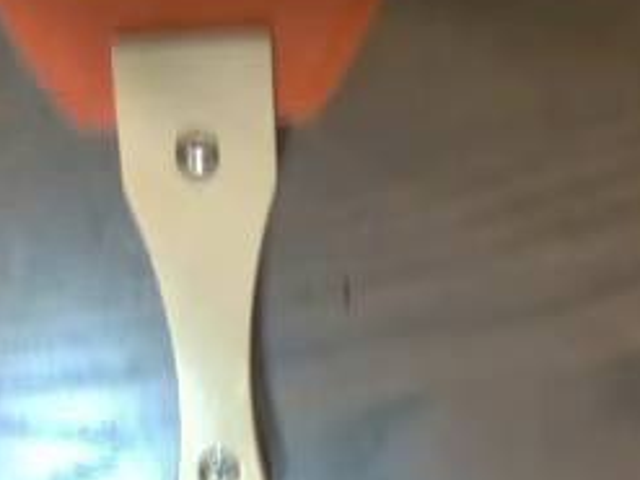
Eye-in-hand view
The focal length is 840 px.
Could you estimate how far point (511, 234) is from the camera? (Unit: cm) Around 20.6 centimetres.
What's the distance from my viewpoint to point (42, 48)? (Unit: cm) Around 17.1 centimetres.
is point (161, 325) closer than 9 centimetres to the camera Nope.
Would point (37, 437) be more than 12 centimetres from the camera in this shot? Yep.
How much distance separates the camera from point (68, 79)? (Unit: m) Around 0.173 metres.
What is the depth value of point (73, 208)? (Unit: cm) Around 19.4 centimetres.
